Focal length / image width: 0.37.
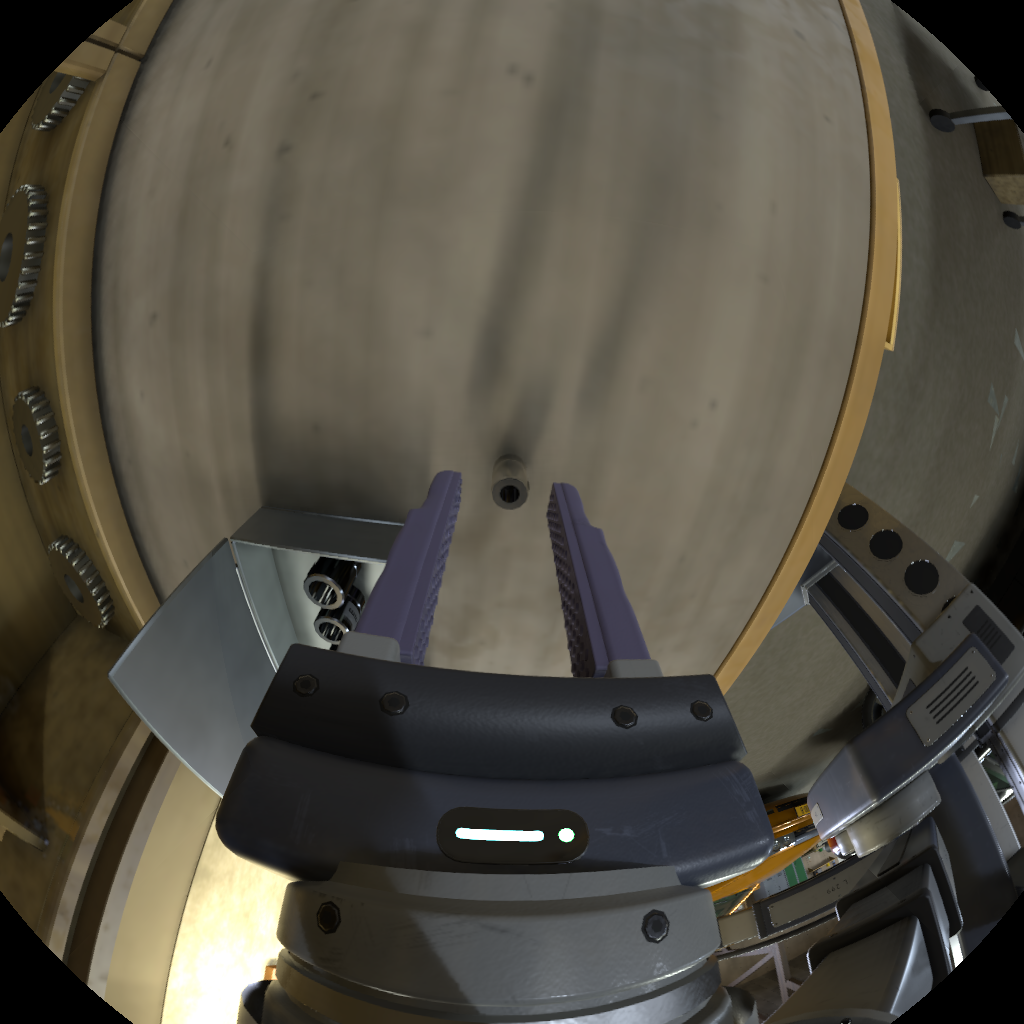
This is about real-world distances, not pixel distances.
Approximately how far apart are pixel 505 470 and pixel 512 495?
0.012 m

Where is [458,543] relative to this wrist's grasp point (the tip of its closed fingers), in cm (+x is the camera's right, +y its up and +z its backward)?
(-2.7, -2.6, -4.6)

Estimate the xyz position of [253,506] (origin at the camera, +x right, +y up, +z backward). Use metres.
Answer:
(-0.161, 0.003, -0.202)

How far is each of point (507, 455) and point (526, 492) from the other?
29mm

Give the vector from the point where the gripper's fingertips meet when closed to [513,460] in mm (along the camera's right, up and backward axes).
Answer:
(4, 17, -13)

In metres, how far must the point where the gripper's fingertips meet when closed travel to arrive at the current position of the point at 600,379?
0.071

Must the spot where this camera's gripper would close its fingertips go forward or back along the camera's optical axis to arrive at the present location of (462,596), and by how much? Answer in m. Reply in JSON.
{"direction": "forward", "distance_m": 0.065}

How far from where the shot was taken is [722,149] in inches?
4.28

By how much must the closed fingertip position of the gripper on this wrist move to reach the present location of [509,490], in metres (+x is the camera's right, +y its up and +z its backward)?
(0.002, 0.002, -0.012)

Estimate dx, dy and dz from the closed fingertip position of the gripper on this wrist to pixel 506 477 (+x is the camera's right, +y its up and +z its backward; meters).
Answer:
(0.001, 0.007, 0.005)

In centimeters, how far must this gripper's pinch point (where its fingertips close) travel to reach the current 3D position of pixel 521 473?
1.2

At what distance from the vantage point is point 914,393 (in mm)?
783

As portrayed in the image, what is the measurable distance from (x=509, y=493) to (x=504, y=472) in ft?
0.042

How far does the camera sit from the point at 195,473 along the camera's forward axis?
190 millimetres

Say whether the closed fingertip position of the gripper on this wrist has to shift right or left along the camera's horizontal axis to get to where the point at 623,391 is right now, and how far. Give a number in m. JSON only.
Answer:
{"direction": "right", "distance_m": 0.057}

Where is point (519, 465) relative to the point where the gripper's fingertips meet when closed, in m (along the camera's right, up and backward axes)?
(0.006, 0.014, -0.010)

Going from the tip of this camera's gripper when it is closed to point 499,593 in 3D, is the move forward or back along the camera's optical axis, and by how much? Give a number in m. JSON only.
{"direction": "forward", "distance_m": 0.064}

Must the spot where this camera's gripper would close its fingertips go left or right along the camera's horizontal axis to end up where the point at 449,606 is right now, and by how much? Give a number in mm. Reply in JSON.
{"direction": "left", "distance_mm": 37}

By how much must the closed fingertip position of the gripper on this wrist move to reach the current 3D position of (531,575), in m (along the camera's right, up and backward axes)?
(0.015, -0.046, -0.057)

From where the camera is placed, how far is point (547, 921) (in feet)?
0.064
